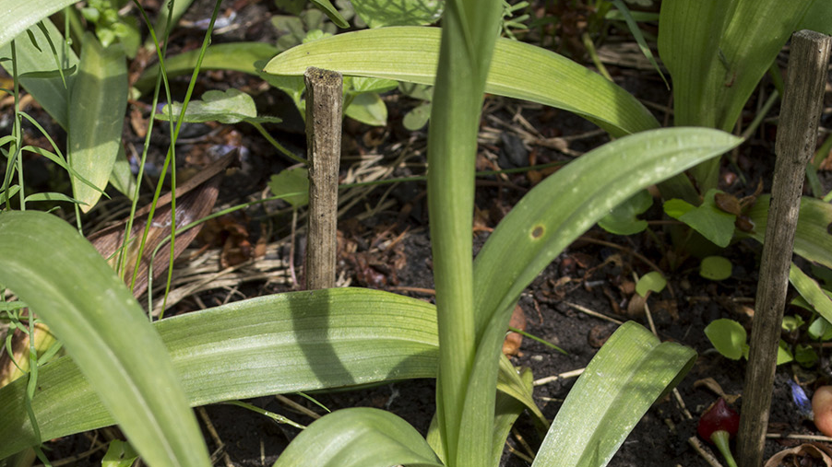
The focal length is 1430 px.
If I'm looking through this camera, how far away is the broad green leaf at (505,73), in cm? 71.1 cm from the camera.
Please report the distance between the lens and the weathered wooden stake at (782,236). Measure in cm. Approximately 66.1 cm.
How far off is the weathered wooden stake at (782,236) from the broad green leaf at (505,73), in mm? Roughly 161 mm.
